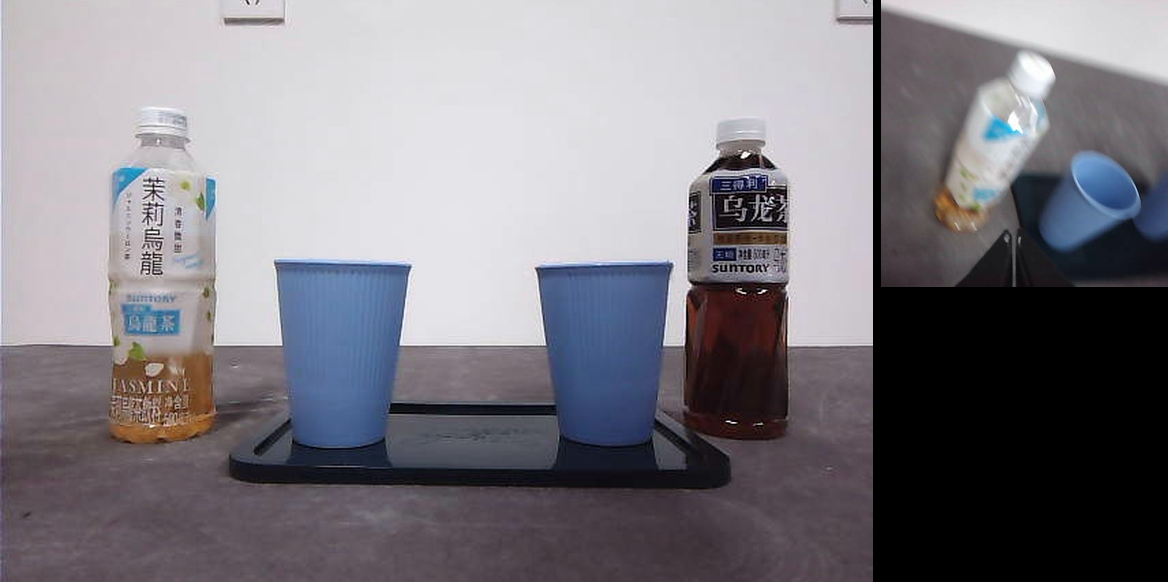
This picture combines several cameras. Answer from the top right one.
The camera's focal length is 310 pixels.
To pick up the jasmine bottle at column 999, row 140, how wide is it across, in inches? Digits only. 2.5
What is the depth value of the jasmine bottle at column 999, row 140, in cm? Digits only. 25.0
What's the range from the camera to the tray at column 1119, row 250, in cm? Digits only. 42.3
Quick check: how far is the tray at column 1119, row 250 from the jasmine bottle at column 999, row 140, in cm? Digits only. 26.8
